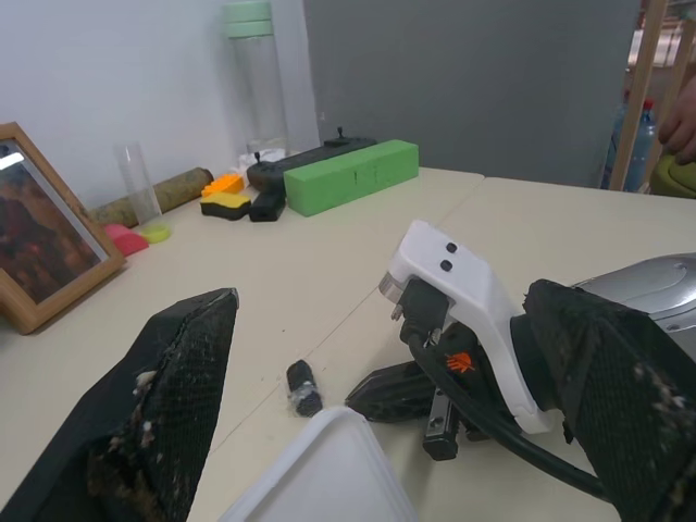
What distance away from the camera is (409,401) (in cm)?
24.9

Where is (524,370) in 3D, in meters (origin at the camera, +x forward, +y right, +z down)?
(0.187, 0.077, 0.047)

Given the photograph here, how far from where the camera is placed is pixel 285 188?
628mm

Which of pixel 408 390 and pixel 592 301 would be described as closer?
pixel 592 301

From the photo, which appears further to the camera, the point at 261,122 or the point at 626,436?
the point at 261,122

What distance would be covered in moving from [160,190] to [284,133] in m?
0.249

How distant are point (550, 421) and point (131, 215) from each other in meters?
0.587

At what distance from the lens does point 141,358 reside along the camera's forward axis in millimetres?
67

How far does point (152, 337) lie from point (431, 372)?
0.132m

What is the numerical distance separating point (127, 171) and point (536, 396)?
0.535 m

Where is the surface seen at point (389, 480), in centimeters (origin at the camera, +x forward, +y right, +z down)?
(18.9, 1.8, 9.7)

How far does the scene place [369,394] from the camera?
26.6 cm

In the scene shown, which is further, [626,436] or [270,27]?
[270,27]

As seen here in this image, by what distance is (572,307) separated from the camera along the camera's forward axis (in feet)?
0.277

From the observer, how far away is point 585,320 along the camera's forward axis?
0.079 meters

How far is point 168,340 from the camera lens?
0.070 metres

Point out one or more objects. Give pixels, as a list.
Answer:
- case [327, 467]

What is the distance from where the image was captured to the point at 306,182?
58.2 cm
